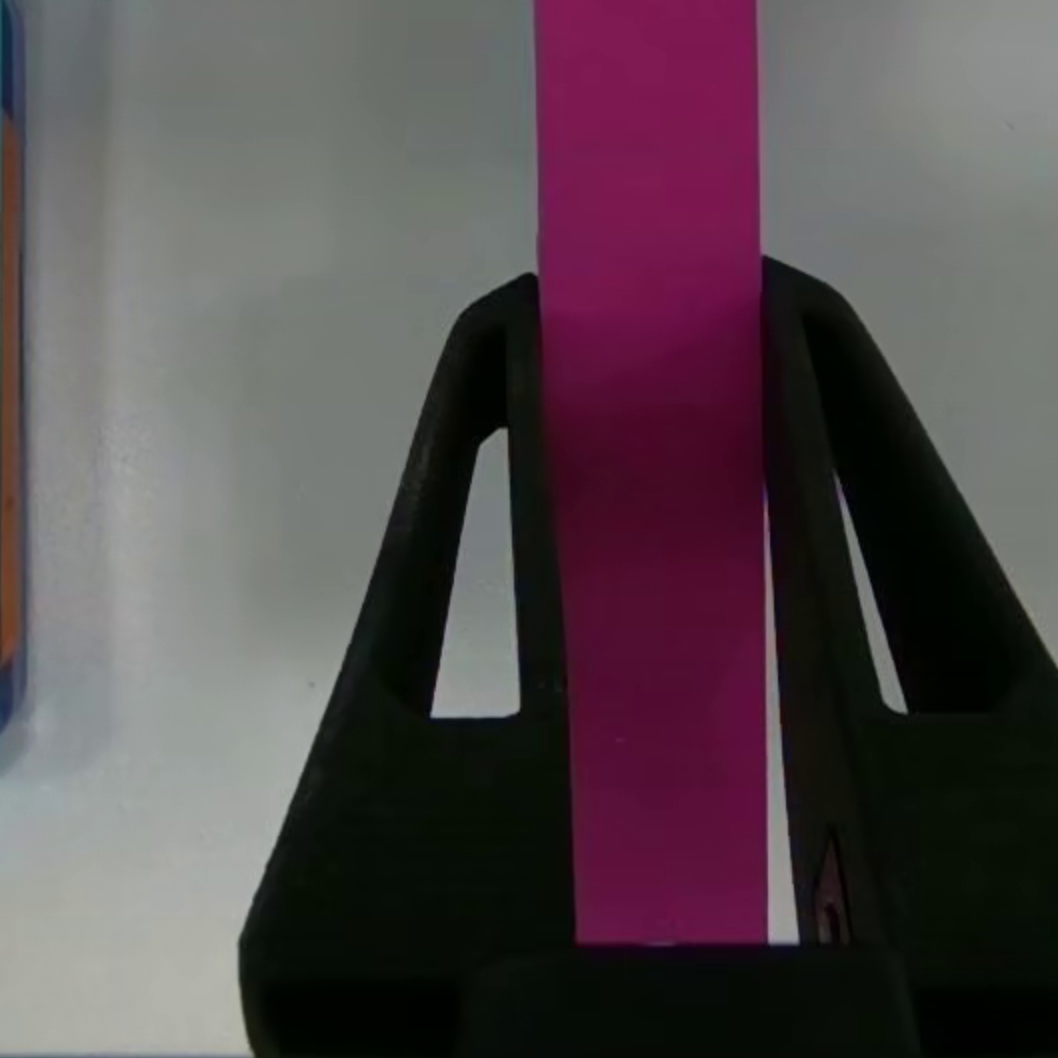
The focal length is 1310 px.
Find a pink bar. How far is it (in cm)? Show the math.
Position in the image: (643, 37)
Edge pixels: (538, 294), (762, 288)
Size in the image = √((762 - 538)² + (294 - 288)²) = 224 px
Real size ≈ 2.1 cm
Distance from the camera = focal length × real size / size in the image = 1310 × 2.1 / 224 = 12.3 cm
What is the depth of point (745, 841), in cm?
13.1
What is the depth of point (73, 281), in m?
0.143
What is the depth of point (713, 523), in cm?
12.6
